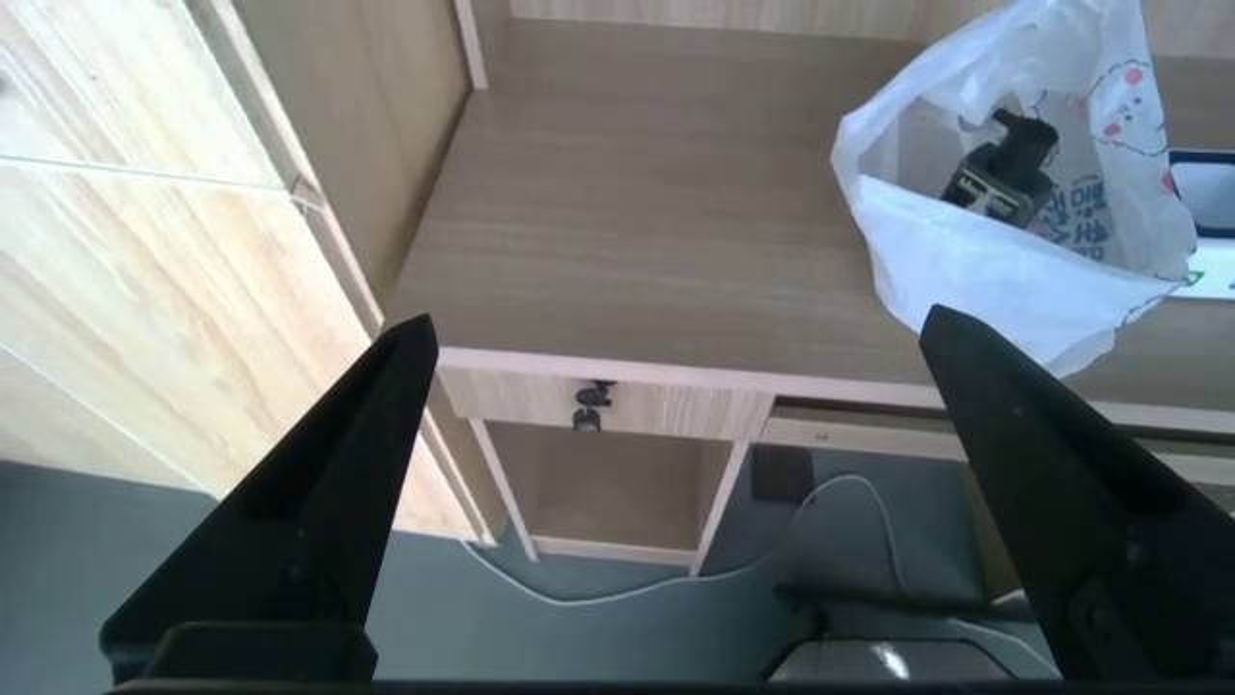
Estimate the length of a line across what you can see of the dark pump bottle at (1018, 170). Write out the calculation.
True size ≈ 5.9 cm
Endpoints: (971, 152), (1052, 183)
Size in the image = √((1052 − 971)² + (183 − 152)²) = 87 px
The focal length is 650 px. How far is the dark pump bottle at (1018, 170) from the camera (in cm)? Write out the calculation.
Depth = focal length × true size / size in the image = 650 × 5.9 / 87 = 44.1 cm
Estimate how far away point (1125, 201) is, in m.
0.490
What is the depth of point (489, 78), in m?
0.672
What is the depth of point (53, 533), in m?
1.172
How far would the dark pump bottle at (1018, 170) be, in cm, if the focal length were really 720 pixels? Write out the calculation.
Depth = focal length × true size / size in the image = 720 × 5.9 / 87 = 48.8 cm
